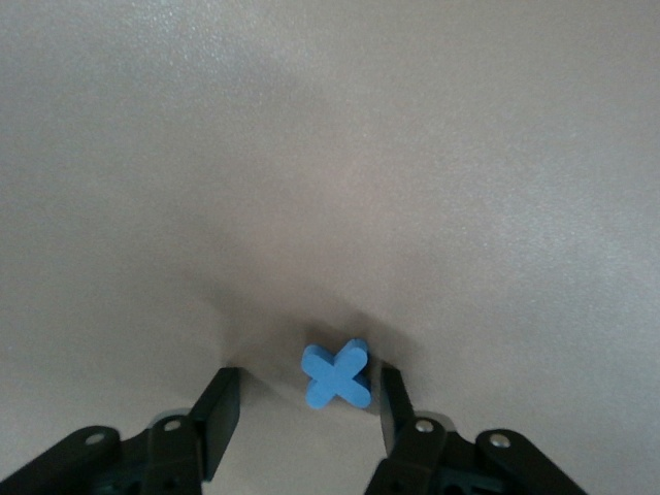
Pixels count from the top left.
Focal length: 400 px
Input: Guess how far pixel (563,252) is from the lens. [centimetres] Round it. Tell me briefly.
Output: The range from the camera to pixel (563,252) is 14 centimetres.
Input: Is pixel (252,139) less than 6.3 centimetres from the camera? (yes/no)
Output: No
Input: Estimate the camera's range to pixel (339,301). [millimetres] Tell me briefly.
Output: The range from the camera to pixel (339,301) is 146 millimetres.
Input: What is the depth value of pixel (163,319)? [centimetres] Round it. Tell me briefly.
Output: From the lens, pixel (163,319) is about 15 centimetres away.
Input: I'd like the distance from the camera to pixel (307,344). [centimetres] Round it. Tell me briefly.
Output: Pixel (307,344) appears at a camera distance of 15 centimetres.
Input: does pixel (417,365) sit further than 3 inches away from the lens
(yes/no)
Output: Yes
